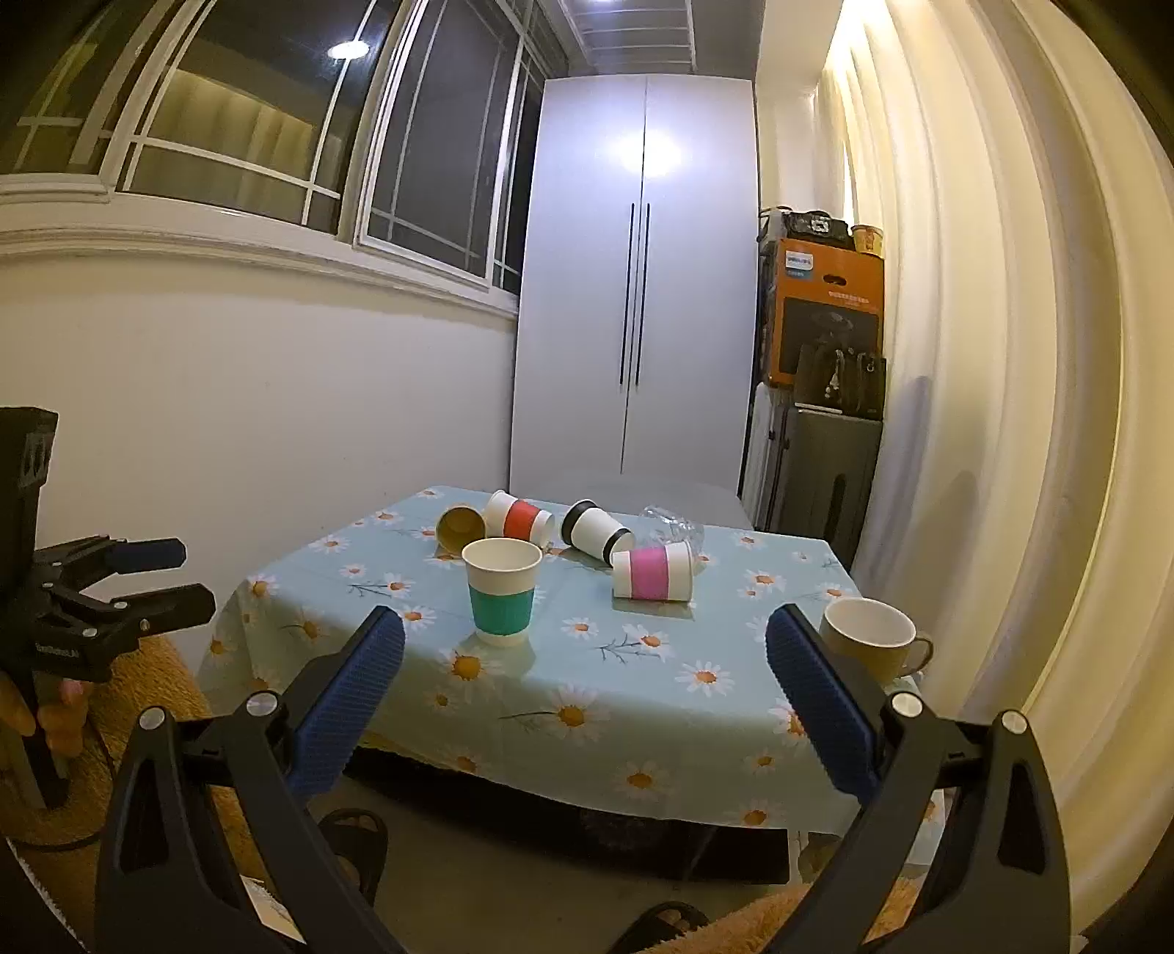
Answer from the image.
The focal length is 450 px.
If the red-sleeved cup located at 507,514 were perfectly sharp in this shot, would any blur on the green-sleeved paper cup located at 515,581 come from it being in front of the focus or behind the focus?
in front of the focus
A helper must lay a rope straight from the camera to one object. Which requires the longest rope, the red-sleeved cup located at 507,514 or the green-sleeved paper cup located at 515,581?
the red-sleeved cup
